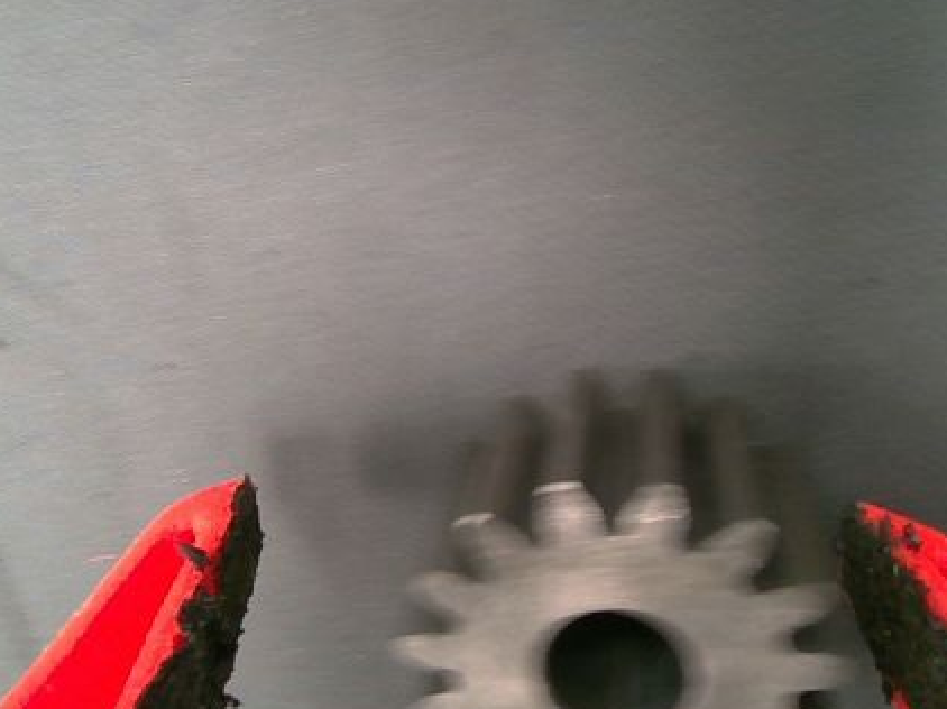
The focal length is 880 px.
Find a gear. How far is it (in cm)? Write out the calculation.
Location: (577, 586)
Edge pixels: (398, 652), (844, 663)
Apparent size = sqrt((844 - 398)^2 + (663 - 652)^2) = 446 px
Actual size: about 4.5 cm
Distance from the camera = focal length * actual size / apparent size = 880 * 4.5 / 446 = 8.9 cm
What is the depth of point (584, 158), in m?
0.092
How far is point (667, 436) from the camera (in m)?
0.092
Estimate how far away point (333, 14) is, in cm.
9.1
